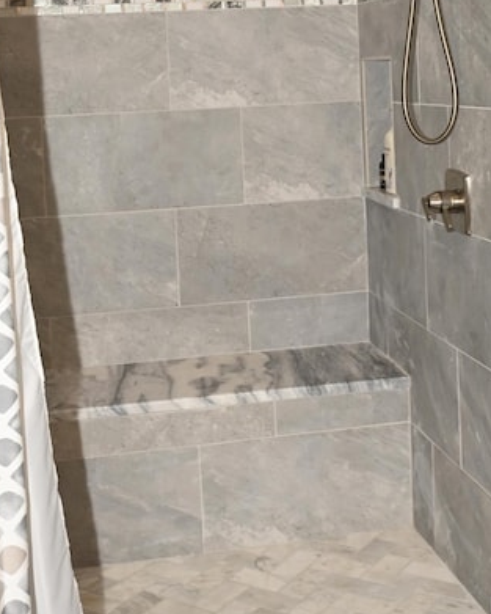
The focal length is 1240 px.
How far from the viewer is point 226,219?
4.10 metres

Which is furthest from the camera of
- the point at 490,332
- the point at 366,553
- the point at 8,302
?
the point at 366,553

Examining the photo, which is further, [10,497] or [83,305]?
[83,305]

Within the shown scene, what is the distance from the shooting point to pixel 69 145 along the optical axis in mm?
3983

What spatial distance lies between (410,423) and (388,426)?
7 cm

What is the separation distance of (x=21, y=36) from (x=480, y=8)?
5.36 ft

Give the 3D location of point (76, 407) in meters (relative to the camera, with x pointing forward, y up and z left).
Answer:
(3.58, -0.29, 0.49)

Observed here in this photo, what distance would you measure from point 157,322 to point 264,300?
0.36 meters

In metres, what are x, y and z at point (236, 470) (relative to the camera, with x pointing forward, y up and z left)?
(3.65, -0.48, 0.03)

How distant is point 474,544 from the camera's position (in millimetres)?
3221

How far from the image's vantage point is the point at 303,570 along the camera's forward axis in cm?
349

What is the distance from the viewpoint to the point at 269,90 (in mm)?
4069

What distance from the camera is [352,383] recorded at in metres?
3.68

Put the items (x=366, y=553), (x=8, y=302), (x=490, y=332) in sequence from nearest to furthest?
1. (x=8, y=302)
2. (x=490, y=332)
3. (x=366, y=553)

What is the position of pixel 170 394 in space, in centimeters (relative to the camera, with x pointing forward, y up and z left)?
(366, -26, 22)

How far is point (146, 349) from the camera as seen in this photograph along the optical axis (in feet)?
13.5

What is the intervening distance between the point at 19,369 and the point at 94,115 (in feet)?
5.83

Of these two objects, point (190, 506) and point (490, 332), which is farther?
point (190, 506)

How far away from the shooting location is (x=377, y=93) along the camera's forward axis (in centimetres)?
399

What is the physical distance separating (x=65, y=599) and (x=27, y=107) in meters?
1.93

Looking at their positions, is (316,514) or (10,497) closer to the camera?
(10,497)

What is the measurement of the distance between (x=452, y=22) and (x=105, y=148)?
134 centimetres

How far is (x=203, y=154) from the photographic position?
4.05 meters
